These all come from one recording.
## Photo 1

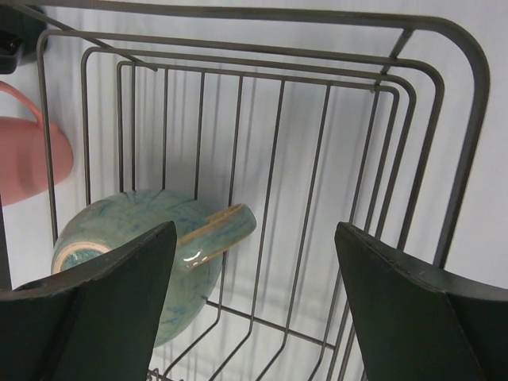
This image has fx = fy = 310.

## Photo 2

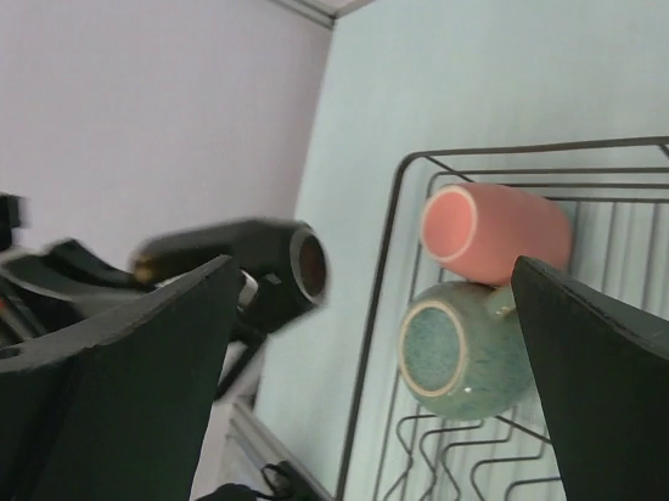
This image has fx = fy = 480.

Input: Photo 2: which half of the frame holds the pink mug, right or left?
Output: Right
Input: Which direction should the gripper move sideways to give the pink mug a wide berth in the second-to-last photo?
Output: Right
